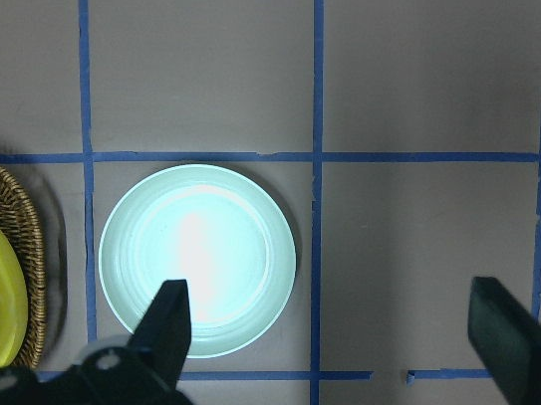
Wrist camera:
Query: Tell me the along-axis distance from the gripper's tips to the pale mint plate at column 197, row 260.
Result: Around 308 mm
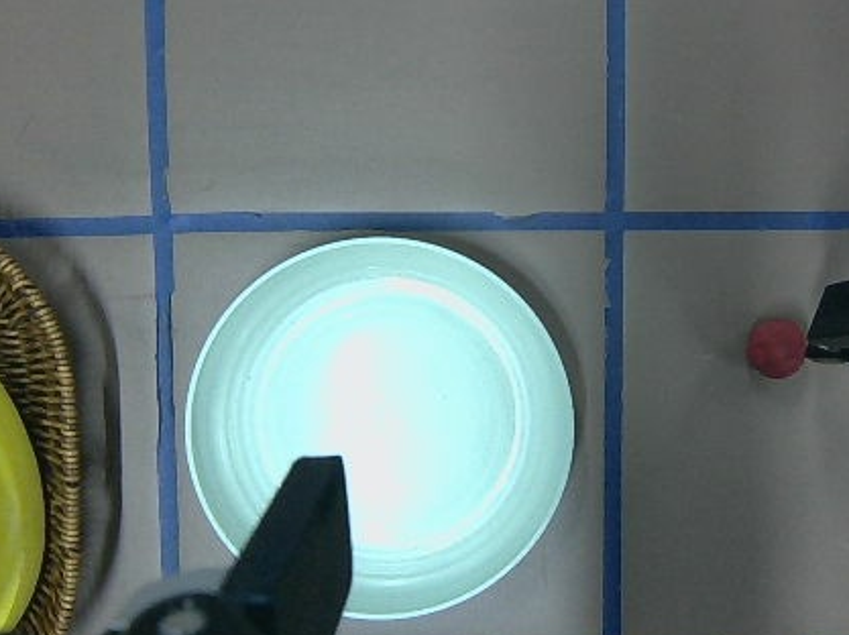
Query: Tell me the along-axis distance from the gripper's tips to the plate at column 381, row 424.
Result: Around 324 mm
